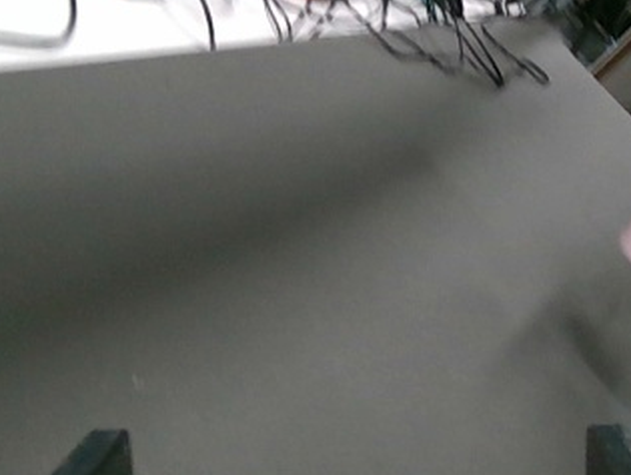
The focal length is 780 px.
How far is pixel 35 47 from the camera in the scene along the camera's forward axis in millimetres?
613

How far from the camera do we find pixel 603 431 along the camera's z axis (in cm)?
14.2

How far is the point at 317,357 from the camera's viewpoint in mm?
561

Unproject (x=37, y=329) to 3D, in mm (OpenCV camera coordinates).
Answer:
(-154, 51, 459)

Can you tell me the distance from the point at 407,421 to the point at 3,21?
42.9 centimetres

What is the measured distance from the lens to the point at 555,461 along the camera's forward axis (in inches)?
24.94

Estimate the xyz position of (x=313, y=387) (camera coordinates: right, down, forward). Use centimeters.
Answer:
(0.0, 10.2, 54.4)

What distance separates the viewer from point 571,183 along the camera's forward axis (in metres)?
1.026

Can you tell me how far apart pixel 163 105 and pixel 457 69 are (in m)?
0.526

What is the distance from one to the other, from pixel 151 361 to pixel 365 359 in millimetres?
170

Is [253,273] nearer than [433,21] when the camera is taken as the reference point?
Yes

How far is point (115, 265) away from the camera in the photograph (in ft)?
1.696

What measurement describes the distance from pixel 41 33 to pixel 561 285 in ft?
1.853

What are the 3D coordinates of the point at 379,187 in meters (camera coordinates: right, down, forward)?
(0.063, -0.049, 0.751)

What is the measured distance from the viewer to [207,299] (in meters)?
0.541

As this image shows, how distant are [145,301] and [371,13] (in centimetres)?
62.4

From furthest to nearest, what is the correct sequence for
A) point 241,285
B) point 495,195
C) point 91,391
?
1. point 495,195
2. point 241,285
3. point 91,391

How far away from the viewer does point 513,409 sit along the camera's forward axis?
0.648 metres

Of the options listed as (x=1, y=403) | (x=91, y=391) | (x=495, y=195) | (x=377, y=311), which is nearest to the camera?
(x=1, y=403)

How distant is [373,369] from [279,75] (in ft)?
1.099

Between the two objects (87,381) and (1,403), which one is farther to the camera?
(87,381)

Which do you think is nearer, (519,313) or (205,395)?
(205,395)

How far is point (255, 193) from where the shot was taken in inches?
25.24
